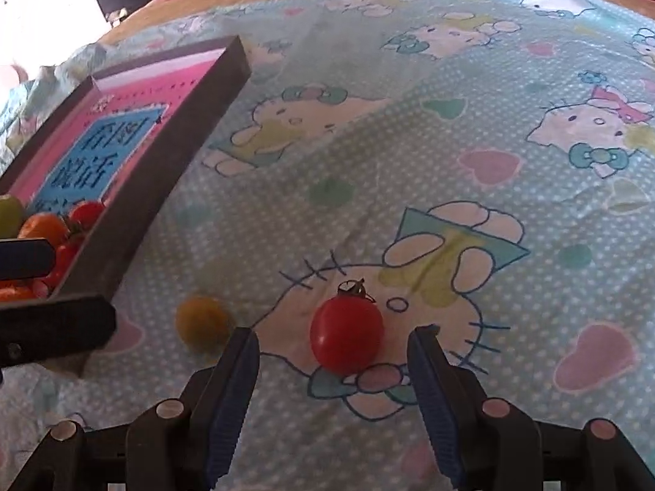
The physical width of the tomato at x=348, y=323 comes out to 30 millimetres.
Judging by eye, the tomato at x=348, y=323 is 138 millimetres from the camera.
A string stretched from the Hello Kitty sheet at x=545, y=174 to the tomato at x=348, y=323 would measure 137 millimetres.
